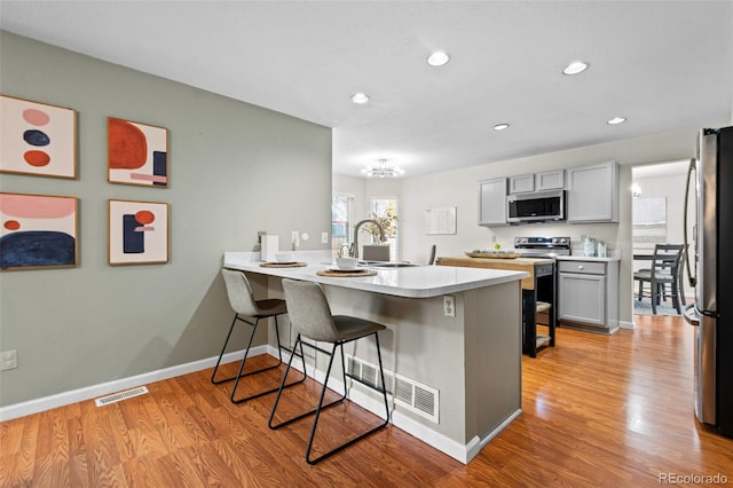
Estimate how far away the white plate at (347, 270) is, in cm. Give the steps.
Edge pixels: (328, 269), (366, 271)
Physical span ≈ 23.9 cm
Span in the image = √((366 - 328)² + (271 - 269)²) = 38 px
Focal length ≈ 350 px
Distance from the camera = focal length × physical span / span in the image = 350 × 23.9 / 38 = 220.1 cm
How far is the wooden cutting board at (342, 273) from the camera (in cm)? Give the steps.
Edge pixels: (316, 273), (376, 273)
Physical span ≈ 36.3 cm
Span in the image = 376 - 316 = 60 px
Distance from the camera = focal length × physical span / span in the image = 350 × 36.3 / 60 = 211.7 cm
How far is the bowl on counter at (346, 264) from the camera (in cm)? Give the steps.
Edge pixels: (335, 264), (358, 264)
Physical span ≈ 14.2 cm
Span in the image = 358 - 335 = 23 px
Distance from the camera = focal length × physical span / span in the image = 350 × 14.2 / 23 = 216.1 cm
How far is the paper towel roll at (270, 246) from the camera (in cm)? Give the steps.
Edge pixels: (269, 234), (269, 262)
Physical span ≈ 25.7 cm
Span in the image = 262 - 234 = 28 px
Distance from the camera = focal length × physical span / span in the image = 350 × 25.7 / 28 = 321.2 cm
